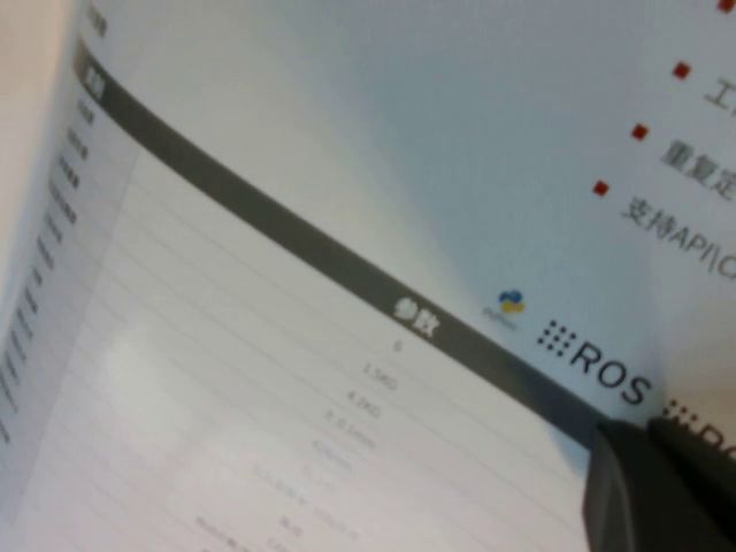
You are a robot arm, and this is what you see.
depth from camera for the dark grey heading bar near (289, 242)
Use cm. Maybe 13.7 centimetres.
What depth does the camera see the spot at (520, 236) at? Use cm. I'd say 11.5 centimetres.
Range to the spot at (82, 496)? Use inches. 7.4 inches.
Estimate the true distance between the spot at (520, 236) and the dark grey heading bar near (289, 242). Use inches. Best guess: 1.8 inches.
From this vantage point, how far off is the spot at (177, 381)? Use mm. Looks like 160 millimetres.
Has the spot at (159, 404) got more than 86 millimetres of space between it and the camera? yes
